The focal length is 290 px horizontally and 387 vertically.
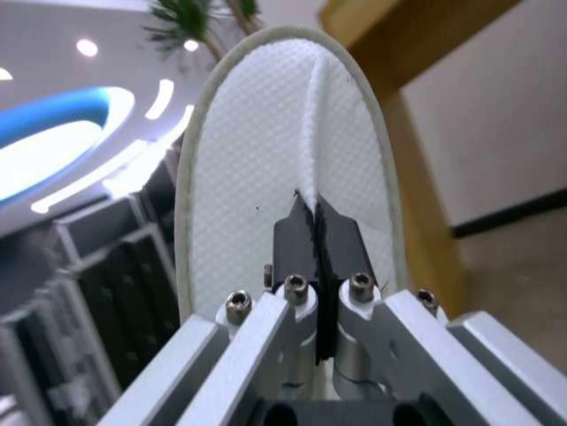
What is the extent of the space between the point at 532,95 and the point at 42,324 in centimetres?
242.9

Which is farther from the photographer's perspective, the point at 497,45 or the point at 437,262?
the point at 497,45

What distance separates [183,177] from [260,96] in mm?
51

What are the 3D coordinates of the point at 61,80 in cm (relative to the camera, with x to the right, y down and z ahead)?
(-327.1, -145.2, 413.4)

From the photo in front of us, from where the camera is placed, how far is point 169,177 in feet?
10.398

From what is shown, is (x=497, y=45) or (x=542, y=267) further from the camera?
(x=497, y=45)

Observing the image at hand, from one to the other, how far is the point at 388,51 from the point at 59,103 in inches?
200.74

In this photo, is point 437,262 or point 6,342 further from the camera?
point 6,342

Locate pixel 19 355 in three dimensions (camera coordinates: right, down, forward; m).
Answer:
(-1.463, 0.589, 1.565)

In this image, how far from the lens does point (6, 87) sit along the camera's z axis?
3.775 m

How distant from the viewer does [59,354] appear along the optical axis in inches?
60.09

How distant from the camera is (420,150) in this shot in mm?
1031

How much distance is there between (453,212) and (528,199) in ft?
0.878

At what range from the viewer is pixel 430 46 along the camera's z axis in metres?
0.951

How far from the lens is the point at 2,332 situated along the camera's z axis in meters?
1.542

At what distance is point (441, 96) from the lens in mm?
1241

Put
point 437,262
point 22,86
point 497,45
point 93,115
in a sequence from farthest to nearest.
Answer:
point 93,115 > point 22,86 > point 497,45 > point 437,262

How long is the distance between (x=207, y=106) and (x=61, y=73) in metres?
5.255

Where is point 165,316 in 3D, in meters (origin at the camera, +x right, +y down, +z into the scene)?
(-0.683, 0.442, 1.621)

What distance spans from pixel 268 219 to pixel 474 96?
1345 mm

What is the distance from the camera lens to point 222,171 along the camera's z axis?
146mm

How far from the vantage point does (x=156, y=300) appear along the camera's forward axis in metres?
1.610

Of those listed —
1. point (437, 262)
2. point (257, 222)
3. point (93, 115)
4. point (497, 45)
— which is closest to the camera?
point (257, 222)
